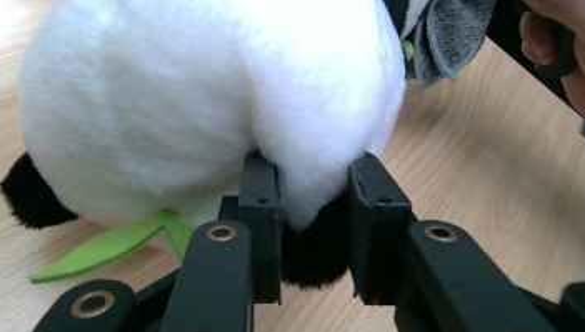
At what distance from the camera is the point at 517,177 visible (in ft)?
1.108

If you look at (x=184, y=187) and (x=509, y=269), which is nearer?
(x=184, y=187)

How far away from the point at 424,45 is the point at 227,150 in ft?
0.691

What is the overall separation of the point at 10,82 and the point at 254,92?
18.3 centimetres

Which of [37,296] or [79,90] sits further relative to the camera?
[37,296]

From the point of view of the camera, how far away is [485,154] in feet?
1.105

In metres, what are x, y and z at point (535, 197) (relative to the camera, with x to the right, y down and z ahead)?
(0.217, 0.028, 0.333)

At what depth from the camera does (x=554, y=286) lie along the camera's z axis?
0.926ft

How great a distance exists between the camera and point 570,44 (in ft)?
0.864

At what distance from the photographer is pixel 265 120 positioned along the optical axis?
0.089 m

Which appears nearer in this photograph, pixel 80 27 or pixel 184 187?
pixel 80 27

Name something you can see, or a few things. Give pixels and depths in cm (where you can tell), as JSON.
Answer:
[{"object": "panda", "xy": [210, 79], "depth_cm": 10.1}, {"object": "green felt leaf", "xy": [110, 251]}]

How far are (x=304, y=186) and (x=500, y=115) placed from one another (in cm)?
36.1

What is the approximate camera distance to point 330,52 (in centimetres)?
8.6

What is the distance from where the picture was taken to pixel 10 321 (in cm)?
14.0

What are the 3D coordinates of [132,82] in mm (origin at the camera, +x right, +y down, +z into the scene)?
(-41, -21, 91)

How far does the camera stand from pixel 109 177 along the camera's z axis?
112mm

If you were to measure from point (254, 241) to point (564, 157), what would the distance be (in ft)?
1.404
